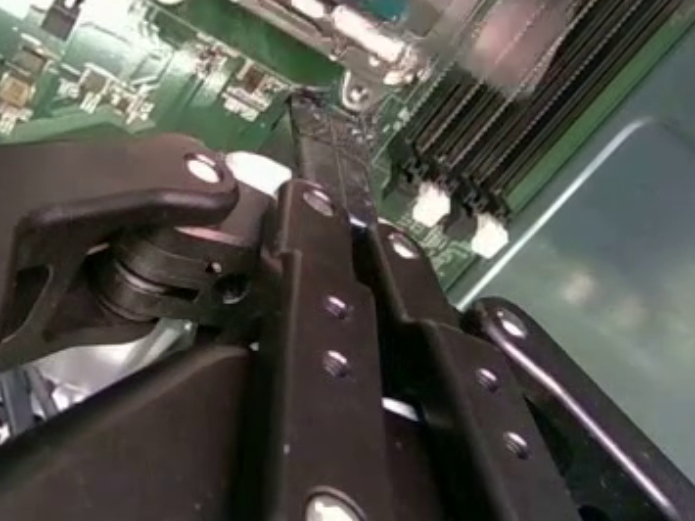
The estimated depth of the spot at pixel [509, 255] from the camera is 0.233m.
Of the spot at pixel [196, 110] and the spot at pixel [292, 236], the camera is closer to the spot at pixel [292, 236].
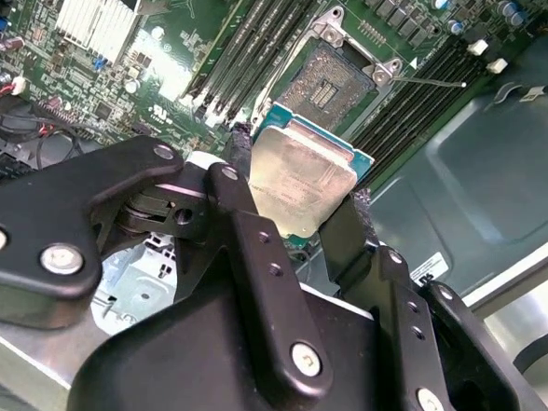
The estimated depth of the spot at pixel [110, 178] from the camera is 0.083m.
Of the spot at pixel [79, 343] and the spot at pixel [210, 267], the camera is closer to the spot at pixel [79, 343].
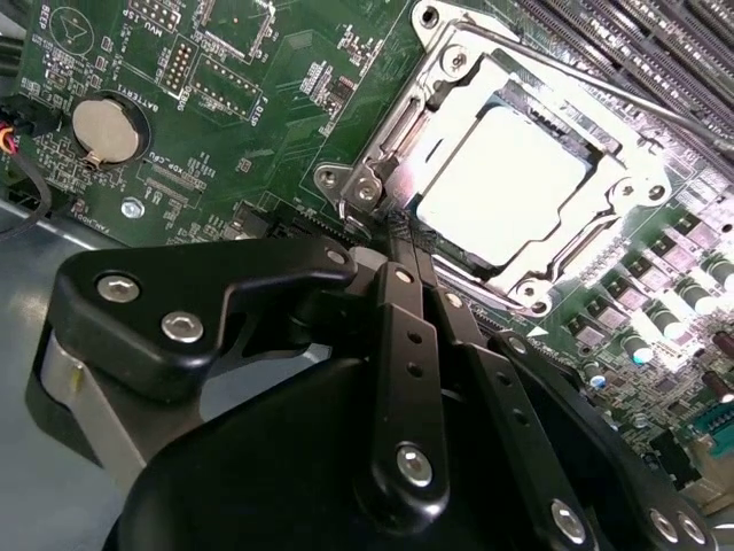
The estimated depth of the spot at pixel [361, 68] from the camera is 0.133m.
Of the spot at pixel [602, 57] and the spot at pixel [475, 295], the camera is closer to the spot at pixel [602, 57].
